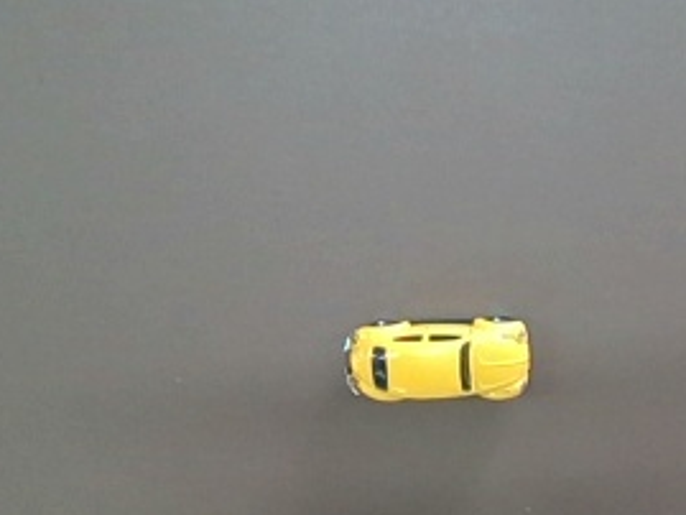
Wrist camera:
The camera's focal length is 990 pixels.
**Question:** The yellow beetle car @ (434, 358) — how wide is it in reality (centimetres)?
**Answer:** 4.7cm

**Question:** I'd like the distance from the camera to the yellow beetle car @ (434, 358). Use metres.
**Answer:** 0.572m

